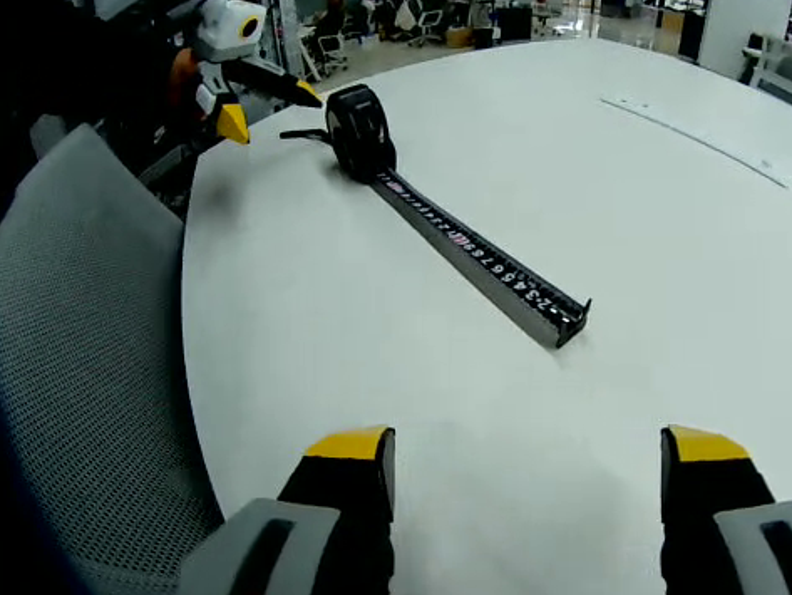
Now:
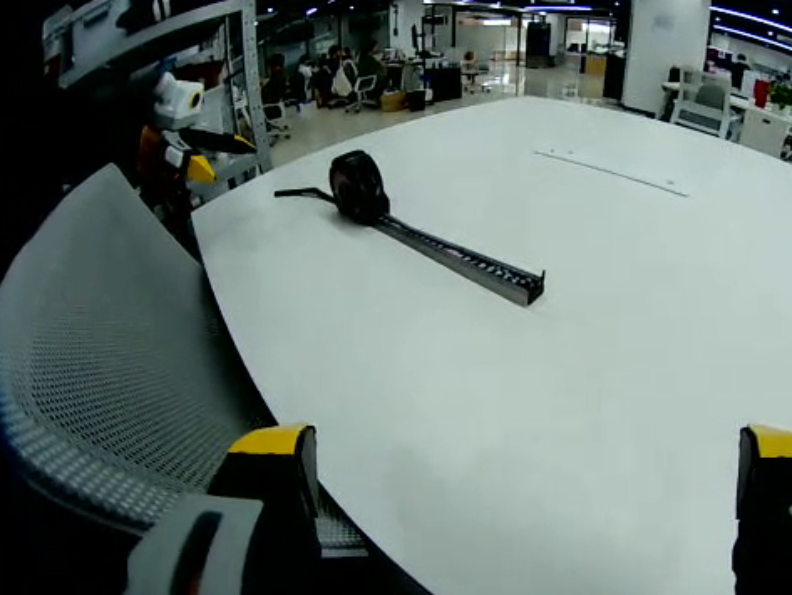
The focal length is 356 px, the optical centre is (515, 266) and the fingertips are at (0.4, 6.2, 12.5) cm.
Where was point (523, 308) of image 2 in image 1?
[551, 353]
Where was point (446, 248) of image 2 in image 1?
[453, 231]
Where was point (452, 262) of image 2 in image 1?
[459, 257]
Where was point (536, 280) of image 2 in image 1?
[576, 312]
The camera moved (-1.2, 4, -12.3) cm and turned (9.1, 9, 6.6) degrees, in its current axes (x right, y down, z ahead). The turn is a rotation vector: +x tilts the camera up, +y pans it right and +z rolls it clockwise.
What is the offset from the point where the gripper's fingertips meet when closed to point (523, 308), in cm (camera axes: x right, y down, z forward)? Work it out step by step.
Same point in image 1: (551, 353)
Lens distortion: small
Without the rotation = (551, 353) rotated by (-9.1, -9, -6.6) degrees = (509, 413)
Shift in y = 413 - 308 = 105 px
Pixels from centre = 413 - 266 = 147 px
Depth = (focal length * move down - pixels from centre * move ahead) / shift = (356 * 4 - 147 * (-12.3)) / 105 = (1424 - (-1808.1)) / 105 = 3232.1 / 105 = 30.8 cm
Right of the camera = (x - centre x) * depth / focal length = (523 - 515) * 30.8 / 356 = 0.7 cm
Down from the camera = (y - centre y) * depth / focal length = (308 - 266) * 30.8 / 356 = 3.6 cm
Offset = (right, down, depth) - fingertips = (0.7, 3.6, 30.8) - (0.4, 6.2, 12.5) = (0.3, -2.6, 18.3) cm
Is that point where the fingertips would close? no
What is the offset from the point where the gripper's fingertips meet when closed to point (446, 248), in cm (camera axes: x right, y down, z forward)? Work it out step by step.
Same point in image 1: (453, 231)
Lens distortion: small
Without the rotation = (453, 231) rotated by (-9.1, -9, -6.6) degrees = (393, 298)
Shift in x = 393 - 446 = -53 px
Pixels from centre = 393 - 515 = -122 px
Depth = (focal length * move right - pixels from centre * move ahead) / shift = (356 * (-1.2) - (-122) * (-12.3)) / (-53) = (-427.2 - 1500.6) / (-53) = -1927.8 / (-53) = 36.4 cm
Right of the camera ≈ -7.2 cm
Down from the camera ≈ -1.8 cm
Offset = (right, down, depth) - fingertips = (-7.2, -1.8, 36.4) - (0.4, 6.2, 12.5) = (-7.6, -8.0, 23.9) cm
Is that point where the fingertips would close? no
